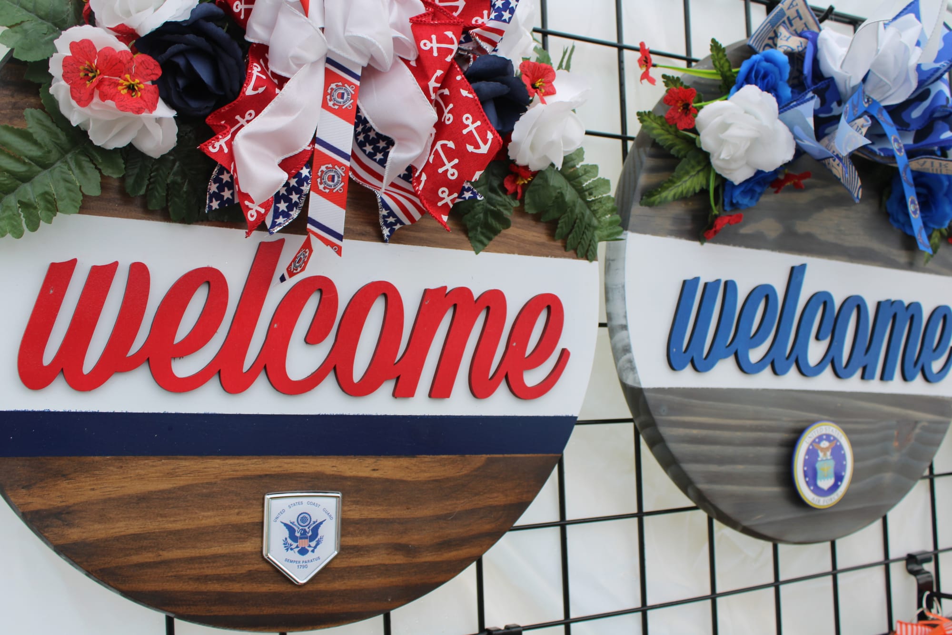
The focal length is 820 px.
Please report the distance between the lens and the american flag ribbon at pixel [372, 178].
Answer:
538 millimetres
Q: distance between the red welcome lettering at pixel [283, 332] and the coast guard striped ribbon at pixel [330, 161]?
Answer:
114 millimetres
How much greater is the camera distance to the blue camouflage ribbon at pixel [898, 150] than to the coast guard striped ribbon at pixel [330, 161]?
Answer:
177 millimetres
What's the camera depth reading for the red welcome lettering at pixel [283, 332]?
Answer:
527 millimetres
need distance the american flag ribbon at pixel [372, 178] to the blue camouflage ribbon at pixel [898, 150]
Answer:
442 millimetres
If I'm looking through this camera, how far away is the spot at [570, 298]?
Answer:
610 millimetres
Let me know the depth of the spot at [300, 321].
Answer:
535 millimetres
